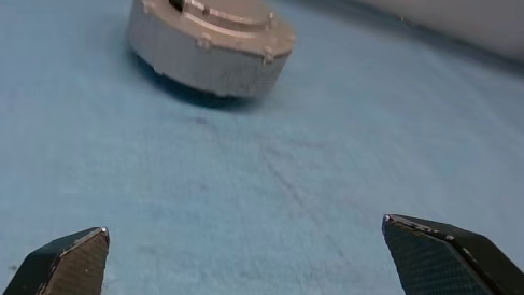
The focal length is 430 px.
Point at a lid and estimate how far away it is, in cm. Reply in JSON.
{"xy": [223, 2], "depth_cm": 22.5}
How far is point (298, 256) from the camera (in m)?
0.172
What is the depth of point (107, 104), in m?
0.201
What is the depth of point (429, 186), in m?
0.263
